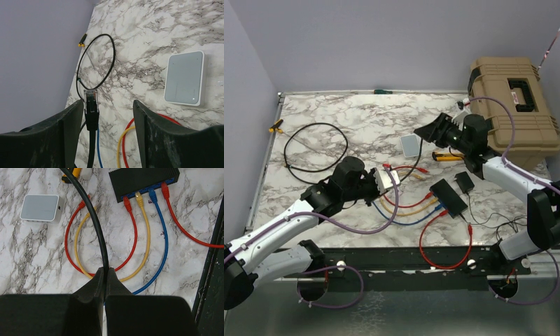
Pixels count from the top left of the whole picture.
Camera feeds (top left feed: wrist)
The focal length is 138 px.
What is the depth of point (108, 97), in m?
0.463
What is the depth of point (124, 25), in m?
0.482
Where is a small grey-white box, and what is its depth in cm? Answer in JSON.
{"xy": [184, 77], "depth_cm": 26.1}
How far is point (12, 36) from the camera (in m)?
0.580
